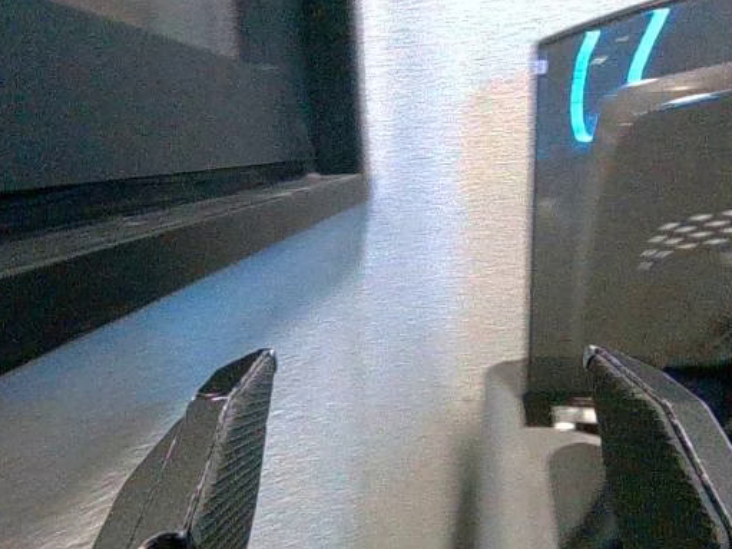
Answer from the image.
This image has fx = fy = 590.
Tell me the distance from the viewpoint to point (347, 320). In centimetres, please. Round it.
It's roughly 58 cm from the lens.
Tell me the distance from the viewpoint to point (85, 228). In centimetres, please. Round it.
It's roughly 19 cm from the lens.
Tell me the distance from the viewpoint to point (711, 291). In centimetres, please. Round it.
It's roughly 43 cm from the lens.
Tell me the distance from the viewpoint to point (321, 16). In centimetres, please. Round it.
It's roughly 53 cm from the lens.
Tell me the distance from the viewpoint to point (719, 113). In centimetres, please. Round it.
It's roughly 40 cm from the lens.
